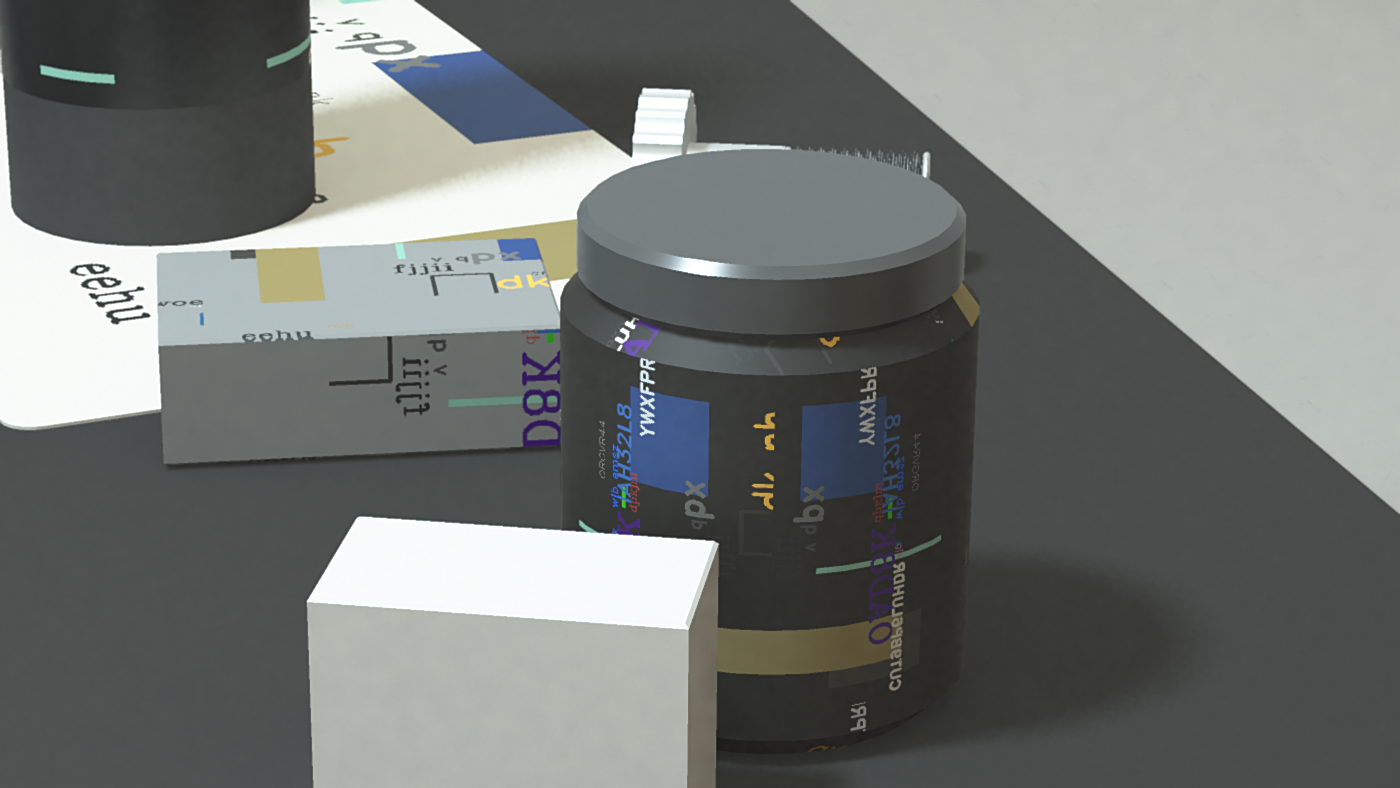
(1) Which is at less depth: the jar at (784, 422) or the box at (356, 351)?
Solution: The jar
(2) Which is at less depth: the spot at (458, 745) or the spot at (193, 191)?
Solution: The spot at (458, 745)
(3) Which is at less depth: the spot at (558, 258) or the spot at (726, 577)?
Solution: The spot at (726, 577)
